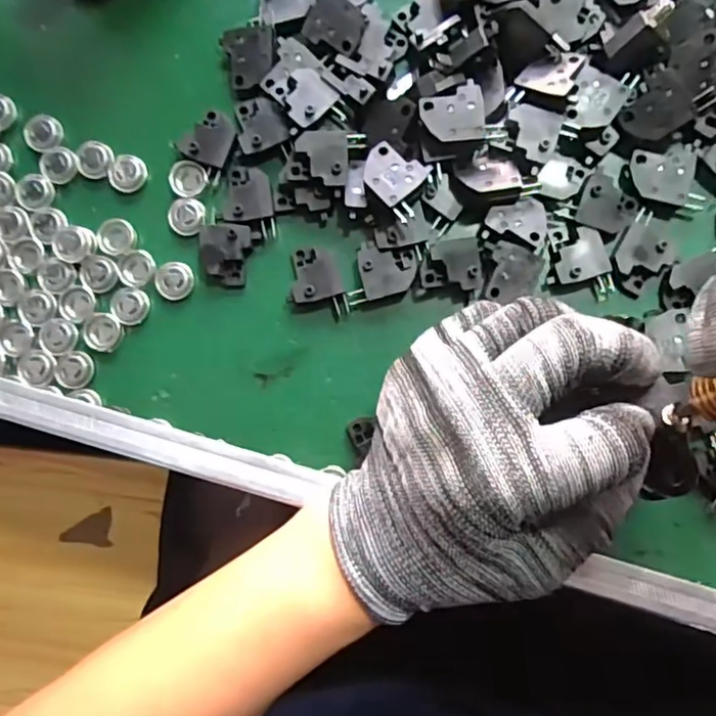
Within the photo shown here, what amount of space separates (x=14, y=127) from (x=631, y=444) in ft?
1.03

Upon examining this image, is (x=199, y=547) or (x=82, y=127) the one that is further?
(x=199, y=547)

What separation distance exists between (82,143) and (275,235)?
107 millimetres

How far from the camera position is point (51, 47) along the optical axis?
30.4cm

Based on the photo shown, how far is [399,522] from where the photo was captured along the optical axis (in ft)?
0.67

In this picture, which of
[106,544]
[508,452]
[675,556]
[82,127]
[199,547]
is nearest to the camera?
[508,452]

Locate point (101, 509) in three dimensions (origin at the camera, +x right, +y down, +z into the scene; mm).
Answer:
(-220, 130, 514)

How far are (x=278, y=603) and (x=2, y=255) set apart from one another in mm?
214

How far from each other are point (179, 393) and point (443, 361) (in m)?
0.14

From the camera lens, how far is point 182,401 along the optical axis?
29.0 centimetres

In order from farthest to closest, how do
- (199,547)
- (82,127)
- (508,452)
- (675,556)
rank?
(199,547)
(82,127)
(675,556)
(508,452)

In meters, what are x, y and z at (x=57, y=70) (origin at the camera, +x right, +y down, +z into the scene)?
(-0.152, -0.146, 0.303)

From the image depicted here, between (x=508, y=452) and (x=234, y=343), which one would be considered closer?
(x=508, y=452)

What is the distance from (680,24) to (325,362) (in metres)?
0.23

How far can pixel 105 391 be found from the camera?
0.956 ft

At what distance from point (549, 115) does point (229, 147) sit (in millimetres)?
149

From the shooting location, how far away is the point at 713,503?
0.884ft

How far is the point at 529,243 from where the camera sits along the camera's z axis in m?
0.28

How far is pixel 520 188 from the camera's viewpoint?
26.9 centimetres

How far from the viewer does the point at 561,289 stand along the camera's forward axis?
282 millimetres

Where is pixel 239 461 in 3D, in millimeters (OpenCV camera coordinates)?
(-55, 48, 278)

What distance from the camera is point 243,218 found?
287mm

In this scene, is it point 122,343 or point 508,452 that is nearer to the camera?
point 508,452
